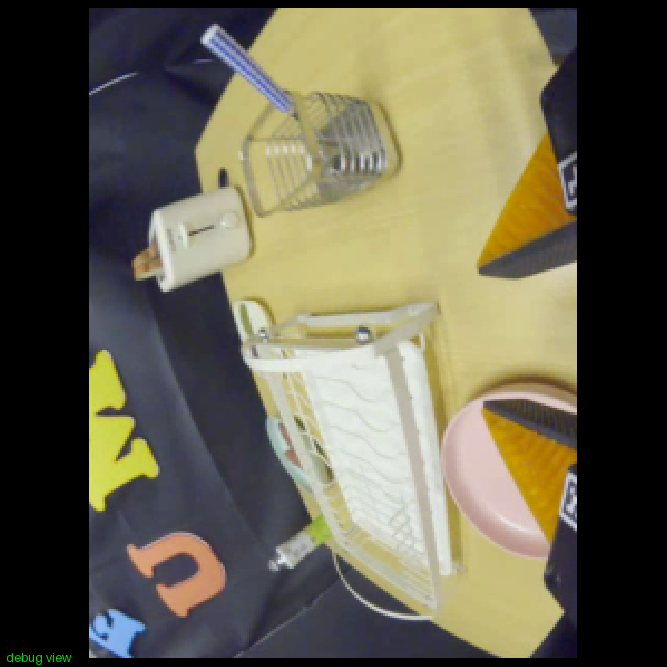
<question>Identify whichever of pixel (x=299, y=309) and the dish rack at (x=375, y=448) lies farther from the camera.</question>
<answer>pixel (x=299, y=309)</answer>
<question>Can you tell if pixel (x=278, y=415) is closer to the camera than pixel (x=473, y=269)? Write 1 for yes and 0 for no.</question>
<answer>0</answer>
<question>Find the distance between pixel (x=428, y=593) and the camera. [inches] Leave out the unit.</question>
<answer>13.3</answer>
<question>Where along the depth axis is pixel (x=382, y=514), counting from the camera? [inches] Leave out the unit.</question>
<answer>18.3</answer>
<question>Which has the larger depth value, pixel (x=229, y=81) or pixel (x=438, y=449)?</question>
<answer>pixel (x=229, y=81)</answer>
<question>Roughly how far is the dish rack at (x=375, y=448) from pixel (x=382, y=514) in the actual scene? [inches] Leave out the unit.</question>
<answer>5.8</answer>
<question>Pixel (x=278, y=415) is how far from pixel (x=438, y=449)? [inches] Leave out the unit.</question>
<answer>20.3</answer>
